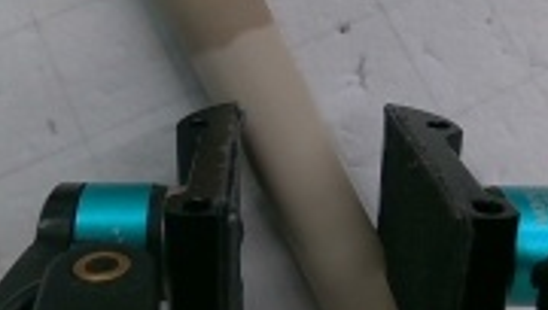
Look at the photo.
- Depth-wise, which is further back, the spot at pixel [196, 80] or the spot at pixel [223, 16]? Tell me briefly.
- The spot at pixel [196, 80] is further away.
- i need the depth for the spot at pixel [351, 208]
Tell me briefly.
- It's roughly 3.7 in from the lens.
- If I'm looking through this camera, how far away is the spot at pixel [299, 262]? Tell me briefly.
- Its depth is about 3.8 in.
- Depth reading at the spot at pixel [330, 302]? Tell me briefly.
- Roughly 3.7 in.
- Less than 9 in between the lens and the spot at pixel [114, 53]?
- Yes.
- The spot at pixel [309, 13] is how far from the camera? Tell me briefly.
- It's about 4.7 in away.
